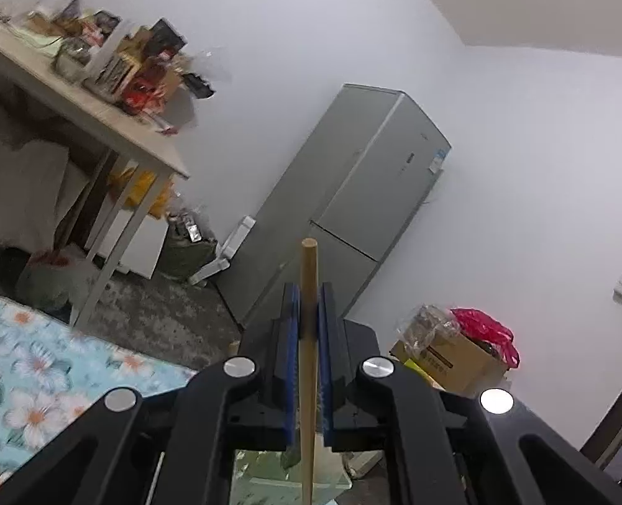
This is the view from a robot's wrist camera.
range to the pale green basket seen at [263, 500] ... 0.3 m.
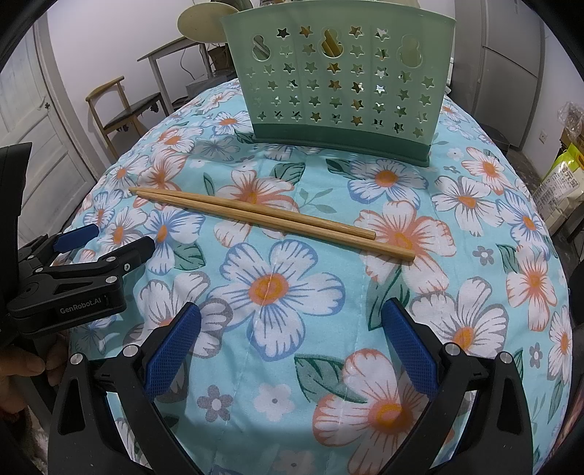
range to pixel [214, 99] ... 0.3 m.
